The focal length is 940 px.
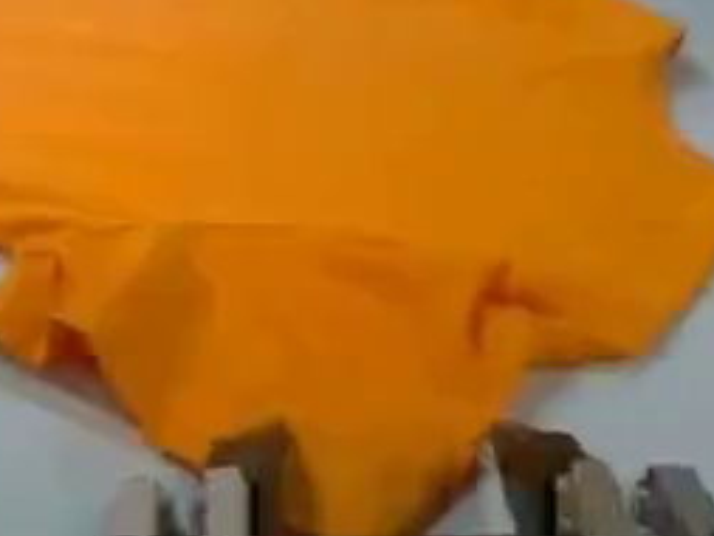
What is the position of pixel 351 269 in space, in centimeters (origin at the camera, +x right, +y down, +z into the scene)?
(-0.1, 0.0, 27.1)

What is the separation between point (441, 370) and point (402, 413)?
0.85 inches

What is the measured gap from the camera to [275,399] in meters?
0.231

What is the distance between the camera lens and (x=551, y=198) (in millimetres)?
332

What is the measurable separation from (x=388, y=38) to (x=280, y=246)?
207 mm

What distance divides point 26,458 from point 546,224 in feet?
0.594

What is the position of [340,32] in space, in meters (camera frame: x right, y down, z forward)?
(-0.008, -0.115, 0.455)

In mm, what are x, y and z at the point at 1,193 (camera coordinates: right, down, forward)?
(-118, -25, 312)

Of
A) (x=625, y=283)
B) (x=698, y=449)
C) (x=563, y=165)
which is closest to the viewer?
(x=698, y=449)

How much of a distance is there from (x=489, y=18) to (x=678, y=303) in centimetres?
24.8

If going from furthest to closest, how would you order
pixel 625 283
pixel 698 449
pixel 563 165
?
pixel 563 165, pixel 625 283, pixel 698 449

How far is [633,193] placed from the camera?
0.337 metres

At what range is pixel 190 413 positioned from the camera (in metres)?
0.230

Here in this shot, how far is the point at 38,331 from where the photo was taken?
25.2 cm

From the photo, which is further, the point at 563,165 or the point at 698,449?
the point at 563,165

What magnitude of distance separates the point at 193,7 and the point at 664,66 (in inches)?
9.14

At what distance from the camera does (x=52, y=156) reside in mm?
334

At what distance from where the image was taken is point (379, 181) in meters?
0.336

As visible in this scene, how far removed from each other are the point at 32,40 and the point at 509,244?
0.244 meters

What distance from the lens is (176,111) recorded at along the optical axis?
373 mm

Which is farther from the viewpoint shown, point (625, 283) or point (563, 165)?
point (563, 165)

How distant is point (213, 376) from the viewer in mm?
237

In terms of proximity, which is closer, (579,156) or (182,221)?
(182,221)
